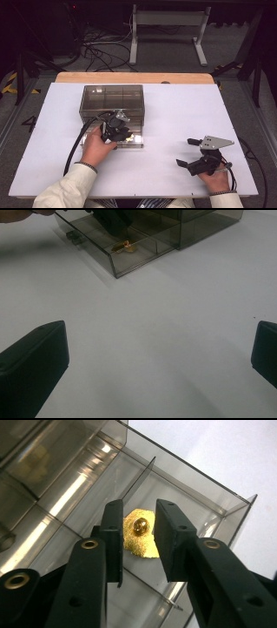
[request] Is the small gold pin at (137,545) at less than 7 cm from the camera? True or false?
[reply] False
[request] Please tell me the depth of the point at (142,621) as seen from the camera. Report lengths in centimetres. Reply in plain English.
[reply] The z-distance from the camera to the point at (142,621) is 12 cm.
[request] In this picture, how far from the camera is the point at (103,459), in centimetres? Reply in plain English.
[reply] The point at (103,459) has a depth from the camera of 15 cm.
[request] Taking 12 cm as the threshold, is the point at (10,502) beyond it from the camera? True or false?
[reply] False
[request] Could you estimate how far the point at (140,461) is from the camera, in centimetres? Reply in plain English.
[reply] Relative to the camera, the point at (140,461) sits at a depth of 15 cm.
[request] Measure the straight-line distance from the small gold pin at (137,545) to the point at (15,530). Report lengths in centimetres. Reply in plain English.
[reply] The small gold pin at (137,545) and the point at (15,530) sit about 8 cm from each other.
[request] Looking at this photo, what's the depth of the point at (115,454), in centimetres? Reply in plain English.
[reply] The camera depth at the point at (115,454) is 15 cm.
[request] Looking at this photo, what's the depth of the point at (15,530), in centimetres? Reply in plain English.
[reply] In this image, the depth of the point at (15,530) is roughly 12 cm.
